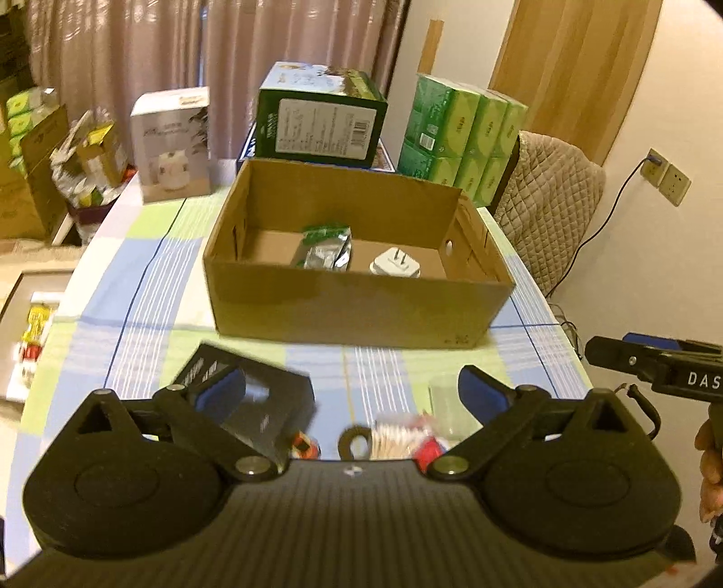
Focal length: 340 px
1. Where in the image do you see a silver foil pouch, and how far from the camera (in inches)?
(323,256), 18 in
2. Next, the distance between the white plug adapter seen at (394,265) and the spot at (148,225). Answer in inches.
Approximately 16 in
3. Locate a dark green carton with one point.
(319,122)
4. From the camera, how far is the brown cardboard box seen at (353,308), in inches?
Approximately 14 in
